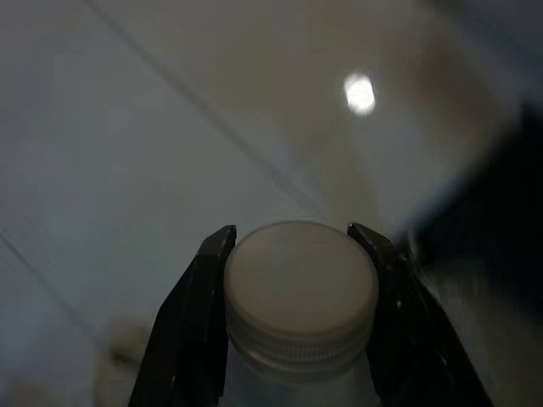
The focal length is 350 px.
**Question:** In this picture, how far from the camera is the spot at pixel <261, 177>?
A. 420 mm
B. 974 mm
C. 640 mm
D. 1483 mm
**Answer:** C.

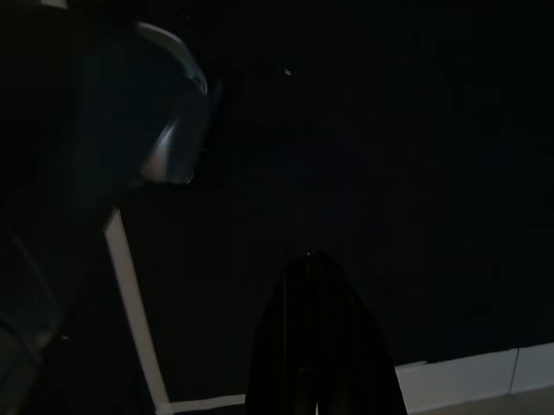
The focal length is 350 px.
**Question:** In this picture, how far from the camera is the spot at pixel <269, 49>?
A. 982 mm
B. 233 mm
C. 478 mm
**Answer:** C.

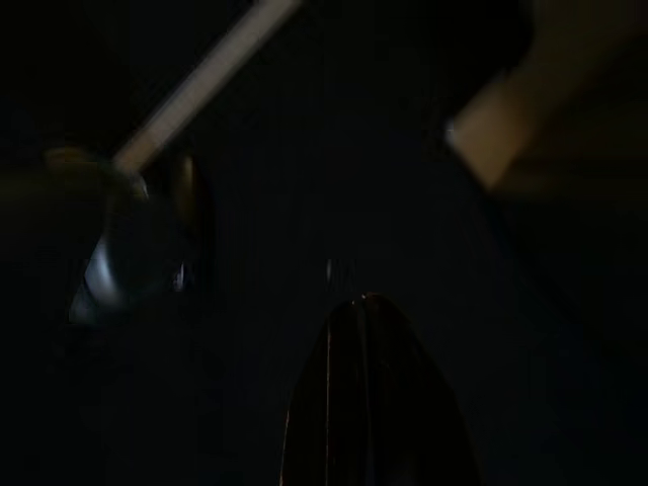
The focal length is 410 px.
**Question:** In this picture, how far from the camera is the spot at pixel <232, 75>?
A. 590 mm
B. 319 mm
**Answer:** A.

